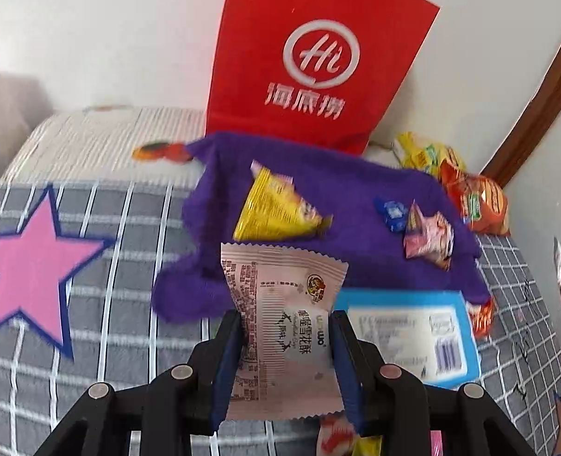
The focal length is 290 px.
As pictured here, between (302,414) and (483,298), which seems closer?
(302,414)

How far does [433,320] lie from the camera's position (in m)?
0.20

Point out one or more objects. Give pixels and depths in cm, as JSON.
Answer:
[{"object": "pale pink snack packet", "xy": [283, 322], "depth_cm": 10.7}, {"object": "red paper bag", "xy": [317, 54], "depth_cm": 26.7}, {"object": "purple towel", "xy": [336, 188], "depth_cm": 35.6}, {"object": "blue tissue pack", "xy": [410, 336], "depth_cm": 18.6}, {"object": "yellow triangular packet", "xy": [271, 207], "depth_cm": 25.7}, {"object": "grey checked bedspread", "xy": [58, 364], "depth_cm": 15.2}]

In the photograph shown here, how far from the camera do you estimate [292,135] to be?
0.36 m

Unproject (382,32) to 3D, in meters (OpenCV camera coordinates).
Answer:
(0.110, -0.217, 0.244)

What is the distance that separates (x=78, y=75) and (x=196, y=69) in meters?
0.20

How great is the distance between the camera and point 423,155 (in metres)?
0.42

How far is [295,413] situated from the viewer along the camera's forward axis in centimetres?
10.0

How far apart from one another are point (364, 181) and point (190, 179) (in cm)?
22.6

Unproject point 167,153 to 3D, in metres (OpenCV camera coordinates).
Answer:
(-0.143, -0.096, 0.333)

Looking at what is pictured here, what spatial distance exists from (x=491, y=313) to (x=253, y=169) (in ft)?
1.10

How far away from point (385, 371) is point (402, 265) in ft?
0.85

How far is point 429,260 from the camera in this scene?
12.46 inches

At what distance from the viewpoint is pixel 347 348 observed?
3.41 inches

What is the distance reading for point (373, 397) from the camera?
0.07m

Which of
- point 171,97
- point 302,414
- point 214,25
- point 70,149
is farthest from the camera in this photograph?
point 171,97

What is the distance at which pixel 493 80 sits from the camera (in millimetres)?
406

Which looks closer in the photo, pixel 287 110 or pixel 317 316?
pixel 317 316
